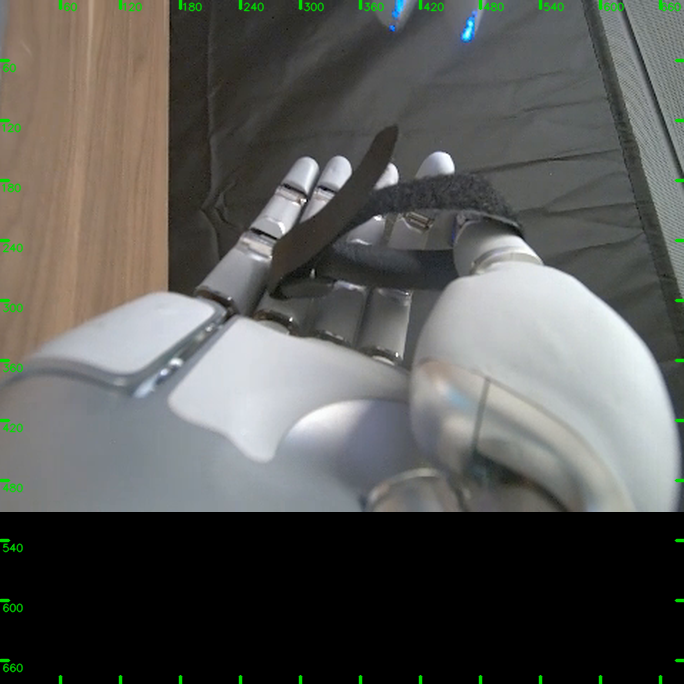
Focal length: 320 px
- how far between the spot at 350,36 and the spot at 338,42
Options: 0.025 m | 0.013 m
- 0.025 m
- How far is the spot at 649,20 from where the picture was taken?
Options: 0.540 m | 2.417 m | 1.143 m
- 1.143 m
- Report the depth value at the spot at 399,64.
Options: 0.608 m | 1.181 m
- 0.608 m
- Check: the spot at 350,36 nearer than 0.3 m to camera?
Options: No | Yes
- No
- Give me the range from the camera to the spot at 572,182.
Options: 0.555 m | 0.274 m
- 0.555 m
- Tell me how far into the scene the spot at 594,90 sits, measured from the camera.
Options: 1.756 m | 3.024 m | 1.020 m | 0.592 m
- 0.592 m
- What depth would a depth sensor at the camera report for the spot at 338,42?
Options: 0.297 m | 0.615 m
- 0.615 m
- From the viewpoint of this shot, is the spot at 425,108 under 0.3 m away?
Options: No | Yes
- No
